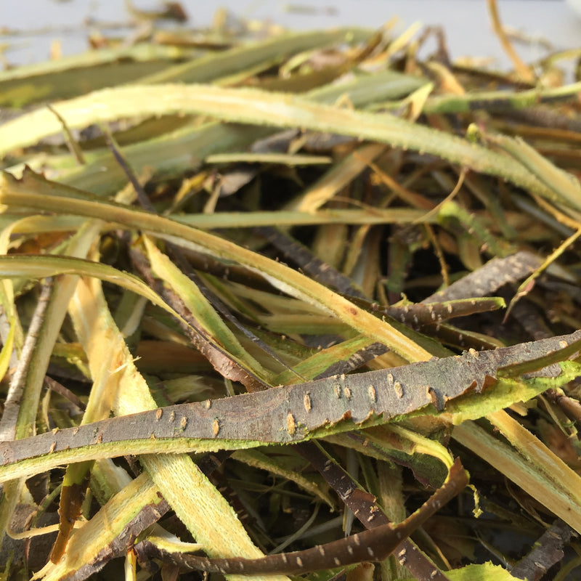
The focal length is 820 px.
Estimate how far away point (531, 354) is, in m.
0.216
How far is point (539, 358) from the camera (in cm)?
21.2
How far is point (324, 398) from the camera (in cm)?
22.1
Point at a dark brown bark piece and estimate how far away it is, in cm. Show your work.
Location: (329, 550)
Endpoints: (152, 553), (466, 483)
Apparent size = √((466 - 152)² + (553 - 483)²) = 322 px
True size ≈ 8.0 cm
Distance = focal length · true size / apparent size = 820 · 8.0 / 322 = 20.4 cm
